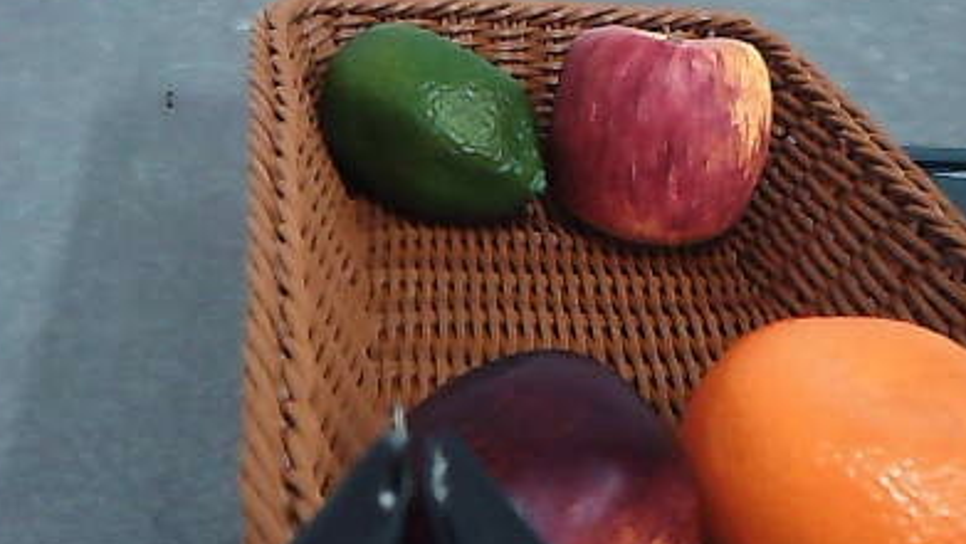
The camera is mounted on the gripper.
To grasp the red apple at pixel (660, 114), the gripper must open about 7 cm.
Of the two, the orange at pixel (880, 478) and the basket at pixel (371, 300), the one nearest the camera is the orange.
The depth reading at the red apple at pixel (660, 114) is 34 cm.
